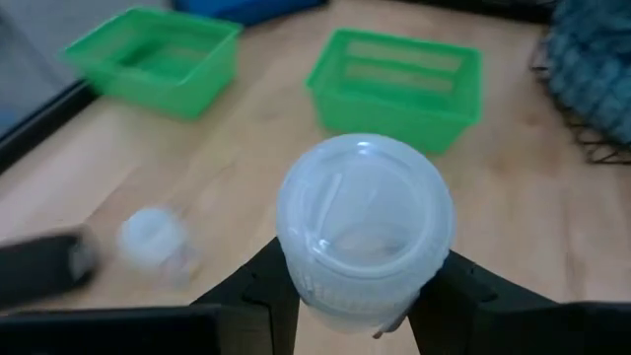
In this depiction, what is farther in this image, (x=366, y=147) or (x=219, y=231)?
(x=219, y=231)

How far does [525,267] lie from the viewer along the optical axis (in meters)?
0.242

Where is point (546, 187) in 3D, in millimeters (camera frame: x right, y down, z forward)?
(208, 6, 287)

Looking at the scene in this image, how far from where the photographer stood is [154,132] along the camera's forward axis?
0.333 metres

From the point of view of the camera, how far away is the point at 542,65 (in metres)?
0.391

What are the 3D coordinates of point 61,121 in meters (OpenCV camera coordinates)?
(-0.273, -0.063, 0.336)

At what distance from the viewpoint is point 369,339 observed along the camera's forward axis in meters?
0.214

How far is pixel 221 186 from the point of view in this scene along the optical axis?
11.45 inches

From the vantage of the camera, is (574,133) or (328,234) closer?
(328,234)

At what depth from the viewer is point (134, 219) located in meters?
0.203

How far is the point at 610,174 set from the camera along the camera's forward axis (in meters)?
0.295

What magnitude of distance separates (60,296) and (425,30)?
506 millimetres

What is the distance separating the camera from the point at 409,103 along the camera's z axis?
13.97 inches

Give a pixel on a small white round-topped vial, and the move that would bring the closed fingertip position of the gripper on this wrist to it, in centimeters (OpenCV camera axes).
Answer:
(364, 229), offset (-0.1, -0.9, -4.4)

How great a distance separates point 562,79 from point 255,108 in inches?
13.02

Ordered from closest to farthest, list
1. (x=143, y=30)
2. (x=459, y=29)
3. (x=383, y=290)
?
(x=383, y=290) → (x=143, y=30) → (x=459, y=29)

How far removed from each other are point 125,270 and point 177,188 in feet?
0.262

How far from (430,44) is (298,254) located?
0.329m
